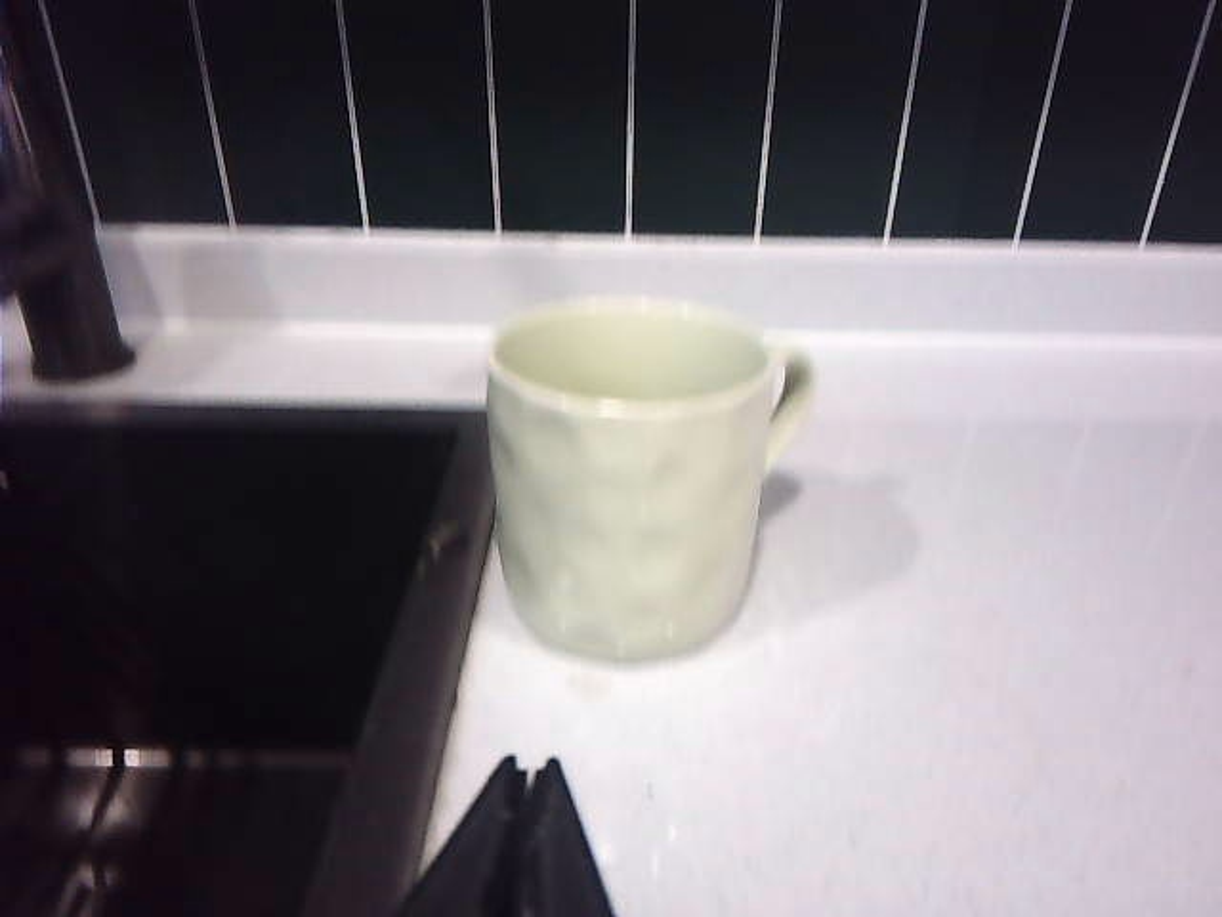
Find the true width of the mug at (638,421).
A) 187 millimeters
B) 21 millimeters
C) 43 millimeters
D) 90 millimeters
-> D) 90 millimeters
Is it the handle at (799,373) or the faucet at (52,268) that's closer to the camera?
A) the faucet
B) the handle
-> B) the handle
